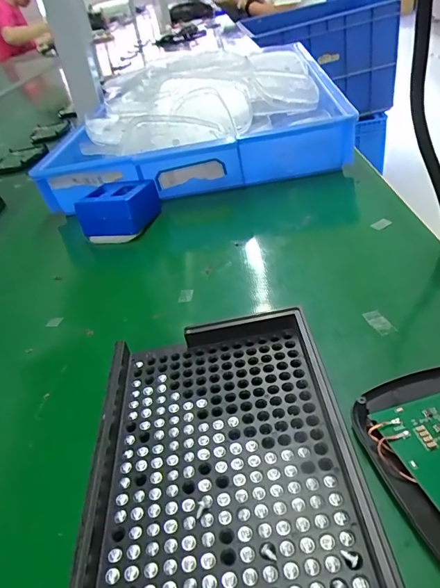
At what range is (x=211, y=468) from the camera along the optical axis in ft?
0.50

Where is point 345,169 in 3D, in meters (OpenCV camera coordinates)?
(0.108, -0.107, 0.362)

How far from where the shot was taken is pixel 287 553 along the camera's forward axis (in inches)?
4.92

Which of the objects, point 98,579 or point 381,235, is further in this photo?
point 381,235

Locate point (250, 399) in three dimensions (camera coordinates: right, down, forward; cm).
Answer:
(1.2, 4.3, 17.2)

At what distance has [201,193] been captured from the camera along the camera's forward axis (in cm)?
38.3

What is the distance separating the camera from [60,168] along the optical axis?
0.36 metres

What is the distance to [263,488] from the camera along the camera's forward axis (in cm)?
14.2

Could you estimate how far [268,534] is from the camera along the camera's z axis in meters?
0.13

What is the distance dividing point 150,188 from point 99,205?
4.7cm

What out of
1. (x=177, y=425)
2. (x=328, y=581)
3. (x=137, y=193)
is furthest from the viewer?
(x=137, y=193)

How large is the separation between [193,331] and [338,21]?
165.4cm

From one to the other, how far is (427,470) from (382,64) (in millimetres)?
1800

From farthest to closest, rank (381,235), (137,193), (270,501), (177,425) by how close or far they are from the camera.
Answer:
(137,193) → (381,235) → (177,425) → (270,501)

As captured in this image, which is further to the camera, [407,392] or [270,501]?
[407,392]

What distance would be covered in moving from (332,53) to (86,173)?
1.51 m

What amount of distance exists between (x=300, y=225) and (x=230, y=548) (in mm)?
225

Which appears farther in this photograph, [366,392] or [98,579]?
[366,392]

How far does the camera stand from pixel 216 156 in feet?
1.14

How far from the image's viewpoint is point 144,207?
13.33 inches

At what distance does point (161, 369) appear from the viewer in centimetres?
19.6

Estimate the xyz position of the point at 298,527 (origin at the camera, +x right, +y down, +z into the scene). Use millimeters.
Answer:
(24, 72, 130)

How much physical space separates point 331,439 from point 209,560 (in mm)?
56
